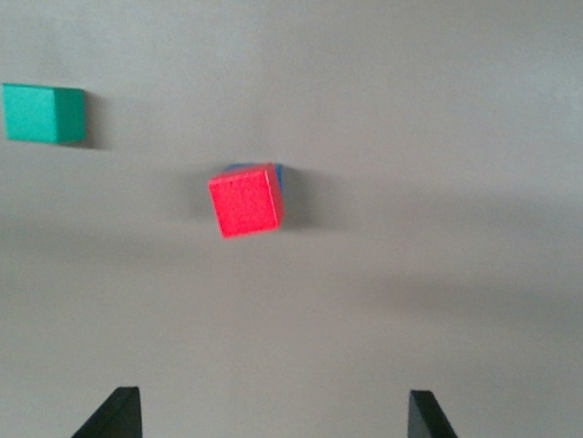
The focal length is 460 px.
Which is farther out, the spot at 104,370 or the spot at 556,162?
The spot at 104,370 is further away.

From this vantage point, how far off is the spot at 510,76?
The camera is 41.5 centimetres from the spot at 510,76.

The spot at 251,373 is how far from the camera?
Roughly 51.0 centimetres.

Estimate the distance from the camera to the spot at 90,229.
48.4 centimetres from the camera.

